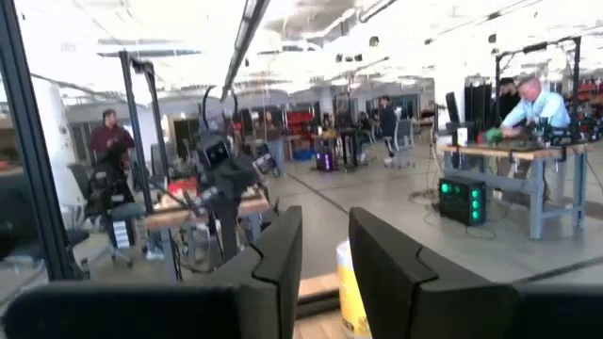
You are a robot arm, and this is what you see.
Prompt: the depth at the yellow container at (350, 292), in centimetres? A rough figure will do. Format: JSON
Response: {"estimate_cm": 69}

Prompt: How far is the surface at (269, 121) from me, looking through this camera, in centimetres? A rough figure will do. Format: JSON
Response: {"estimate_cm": 580}

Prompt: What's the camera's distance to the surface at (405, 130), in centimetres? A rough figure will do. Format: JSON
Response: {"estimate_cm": 583}

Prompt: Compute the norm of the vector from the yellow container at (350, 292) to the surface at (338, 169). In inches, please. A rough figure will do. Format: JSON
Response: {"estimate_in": 226}

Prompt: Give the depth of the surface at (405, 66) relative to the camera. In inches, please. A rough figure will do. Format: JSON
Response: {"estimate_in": 222}

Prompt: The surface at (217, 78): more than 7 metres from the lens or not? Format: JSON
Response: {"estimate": false}

